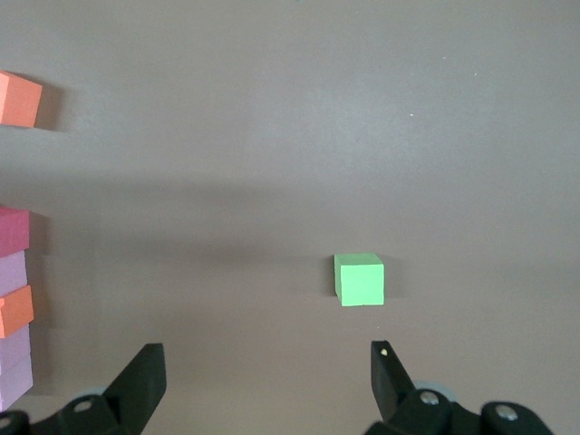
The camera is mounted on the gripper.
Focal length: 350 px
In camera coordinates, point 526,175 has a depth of 20.2 inches.
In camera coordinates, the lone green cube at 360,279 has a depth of 19.0 inches.
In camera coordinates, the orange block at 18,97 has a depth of 18.1 inches.
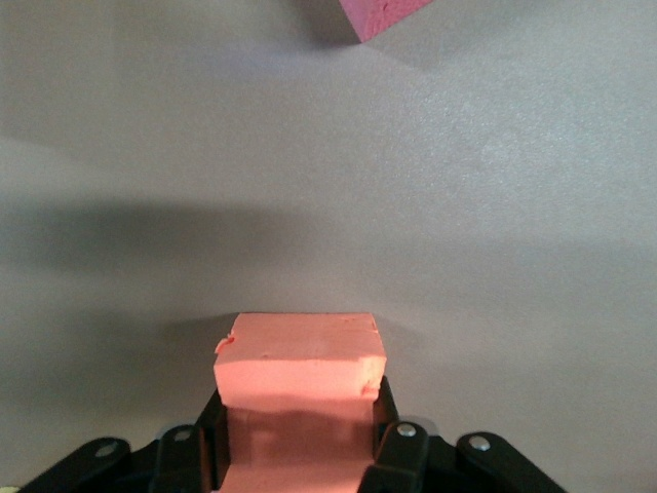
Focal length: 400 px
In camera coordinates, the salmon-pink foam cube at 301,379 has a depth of 5.1 inches.
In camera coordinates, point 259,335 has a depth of 6.2 inches.
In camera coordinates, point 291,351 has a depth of 5.5 inches.
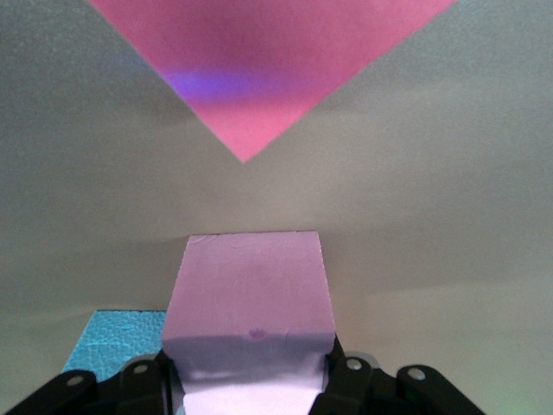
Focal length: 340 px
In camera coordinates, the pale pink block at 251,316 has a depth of 4.7 inches.
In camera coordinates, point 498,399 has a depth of 10.0 inches.
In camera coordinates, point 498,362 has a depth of 9.0 inches.
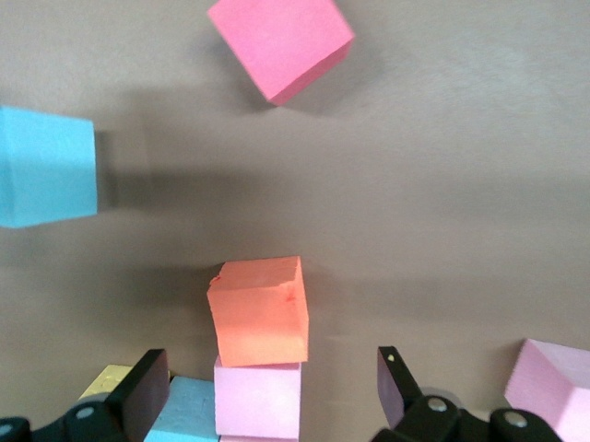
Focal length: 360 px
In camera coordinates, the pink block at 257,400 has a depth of 10.1 inches.
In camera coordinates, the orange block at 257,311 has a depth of 9.3 inches.
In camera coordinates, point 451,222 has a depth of 10.9 inches.
